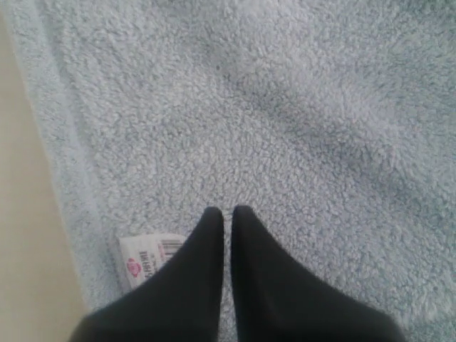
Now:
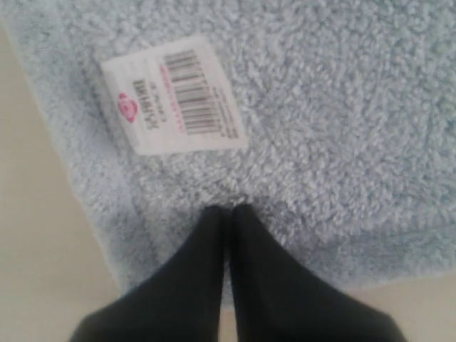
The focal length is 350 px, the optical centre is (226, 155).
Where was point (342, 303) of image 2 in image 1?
on the gripper
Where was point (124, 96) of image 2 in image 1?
[130, 258]
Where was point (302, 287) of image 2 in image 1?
on the gripper
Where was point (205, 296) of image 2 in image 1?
on the gripper
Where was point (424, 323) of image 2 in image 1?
out of view
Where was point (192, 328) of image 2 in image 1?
on the gripper
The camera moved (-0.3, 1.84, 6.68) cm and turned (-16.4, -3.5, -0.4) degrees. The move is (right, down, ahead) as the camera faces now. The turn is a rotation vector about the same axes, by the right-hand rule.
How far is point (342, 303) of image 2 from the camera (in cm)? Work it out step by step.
Same point in image 1: it moves with the camera, so can't triangulate
Depth by eye ≈ 6.1 cm
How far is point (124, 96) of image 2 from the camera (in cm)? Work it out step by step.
Same point in image 1: (130, 258)
Lens distortion: small
Corrected for the turn = (130, 258) rotated by (16.4, 3.5, 0.4) degrees = (156, 154)
Parallax in y = 154 − 96 = 58 px
Pixels from centre = 154 − 155 = -1 px
Depth = (focal length × move down − pixels from centre × move ahead) ÷ parallax = (350 × 1.84 − (-1) × 6.68) ÷ 58 = (644 − (-6.68)) ÷ 58 = 650.68 ÷ 58 = 11.2 cm
